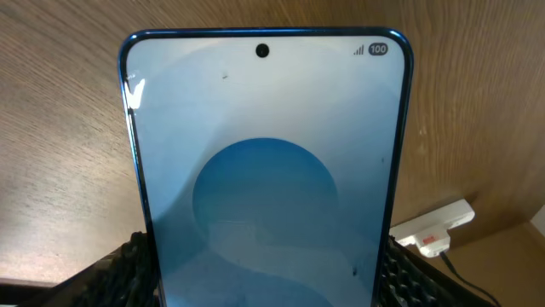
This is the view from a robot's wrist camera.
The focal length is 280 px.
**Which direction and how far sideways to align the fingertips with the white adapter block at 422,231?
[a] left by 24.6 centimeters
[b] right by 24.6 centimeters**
b

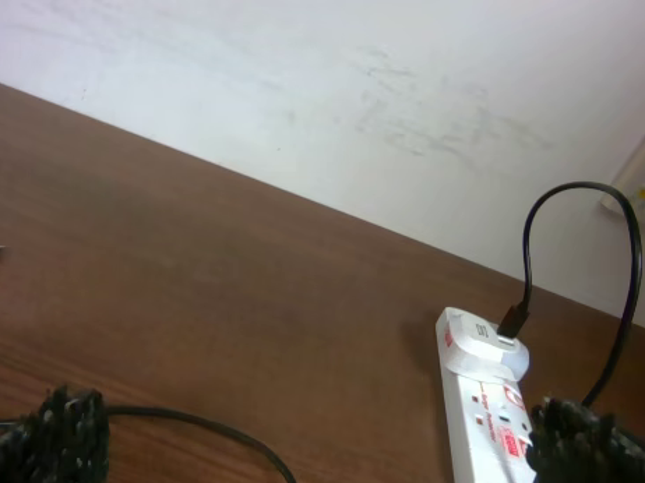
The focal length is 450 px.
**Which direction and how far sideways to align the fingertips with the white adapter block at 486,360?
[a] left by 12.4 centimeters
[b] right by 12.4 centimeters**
b

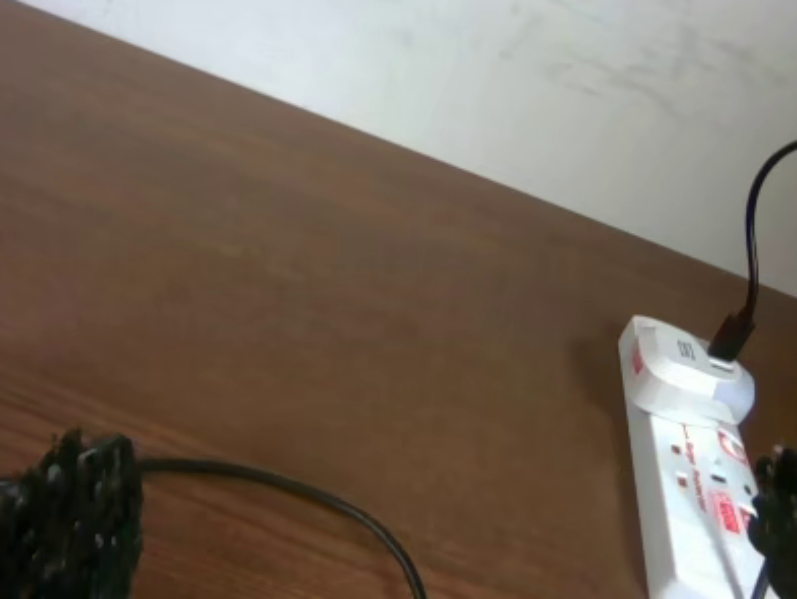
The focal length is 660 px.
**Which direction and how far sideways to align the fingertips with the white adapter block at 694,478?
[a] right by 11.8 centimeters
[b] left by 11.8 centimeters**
a

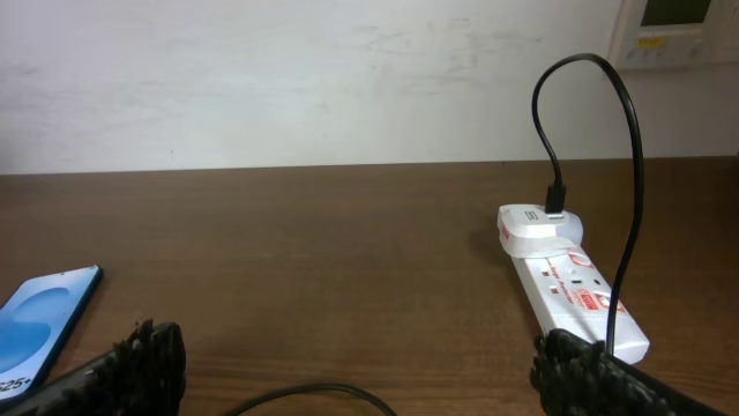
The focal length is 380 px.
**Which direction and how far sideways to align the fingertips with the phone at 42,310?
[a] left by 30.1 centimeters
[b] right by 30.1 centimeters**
a

